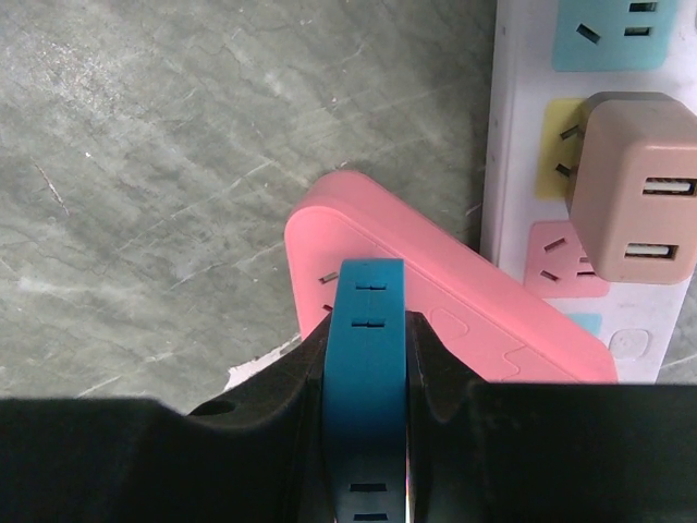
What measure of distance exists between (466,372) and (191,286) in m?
0.130

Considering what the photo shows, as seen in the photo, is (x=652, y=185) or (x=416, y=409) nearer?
(x=416, y=409)

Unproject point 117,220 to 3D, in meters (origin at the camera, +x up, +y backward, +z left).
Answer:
(0.014, -0.174, 0.080)

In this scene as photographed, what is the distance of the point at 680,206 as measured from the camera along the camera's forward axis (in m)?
0.111

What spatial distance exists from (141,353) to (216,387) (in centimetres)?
3.5

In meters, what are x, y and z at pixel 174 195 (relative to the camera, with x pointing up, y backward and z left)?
(0.023, -0.172, 0.060)

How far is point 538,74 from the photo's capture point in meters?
0.138

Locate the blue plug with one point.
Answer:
(363,288)

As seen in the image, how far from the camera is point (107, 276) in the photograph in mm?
184

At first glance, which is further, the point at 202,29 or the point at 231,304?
the point at 231,304

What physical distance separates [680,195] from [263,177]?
13.0 cm

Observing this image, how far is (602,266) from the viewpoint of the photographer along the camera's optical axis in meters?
0.123

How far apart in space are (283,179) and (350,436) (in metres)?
0.108

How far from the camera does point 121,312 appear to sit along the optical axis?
193mm

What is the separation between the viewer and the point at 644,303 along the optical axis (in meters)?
0.181

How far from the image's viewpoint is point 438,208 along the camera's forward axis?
189mm

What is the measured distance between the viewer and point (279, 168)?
172 millimetres

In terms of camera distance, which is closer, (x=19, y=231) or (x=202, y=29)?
(x=202, y=29)
